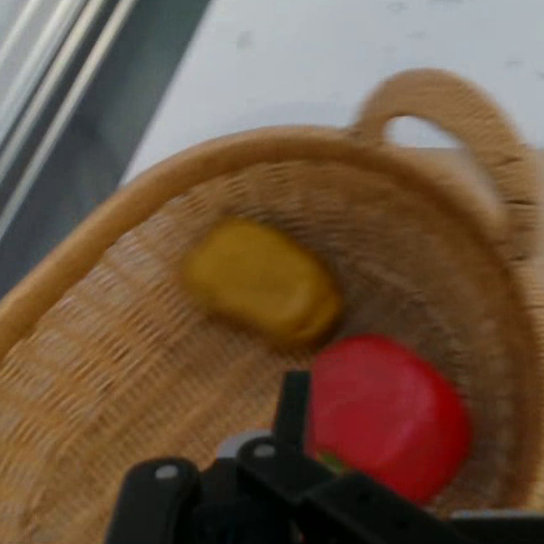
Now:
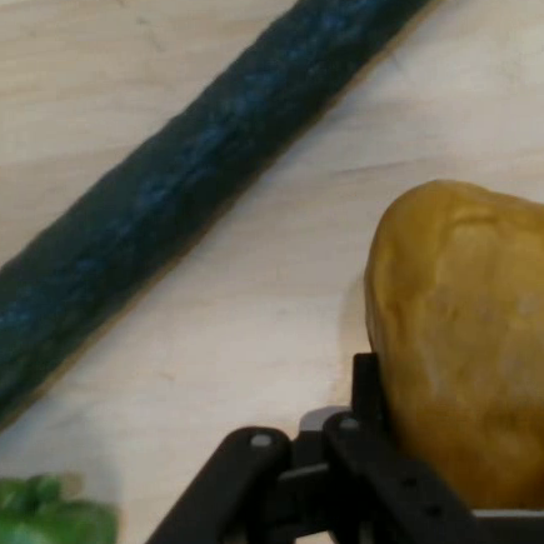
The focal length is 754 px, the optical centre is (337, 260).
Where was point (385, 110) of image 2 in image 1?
out of view
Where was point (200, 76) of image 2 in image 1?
out of view
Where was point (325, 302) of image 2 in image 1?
out of view
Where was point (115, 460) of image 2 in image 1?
out of view
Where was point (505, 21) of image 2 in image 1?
out of view
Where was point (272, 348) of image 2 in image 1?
out of view
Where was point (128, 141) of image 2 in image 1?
out of view
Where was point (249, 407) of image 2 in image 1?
out of view
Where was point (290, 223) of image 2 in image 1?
out of view
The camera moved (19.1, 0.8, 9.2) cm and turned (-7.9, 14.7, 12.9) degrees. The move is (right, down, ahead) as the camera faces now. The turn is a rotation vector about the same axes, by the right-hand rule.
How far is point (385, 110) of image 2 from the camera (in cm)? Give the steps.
Same point in image 1: out of view, so can't triangulate
Estimated depth ≈ 30.3 cm
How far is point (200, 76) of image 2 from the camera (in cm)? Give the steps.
Same point in image 1: out of view, so can't triangulate
Estimated depth ≈ 31.0 cm
